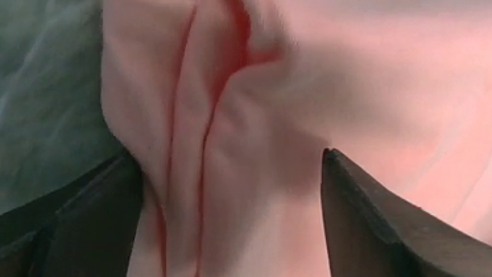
My fingers vs the pink cloth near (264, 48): how far apart, left to right in centimetres?
1.0 centimeters to the right.
How far should I advance the hand so its fingertips are level with the pink cloth in centimetres?
Roughly 0.9 centimeters.
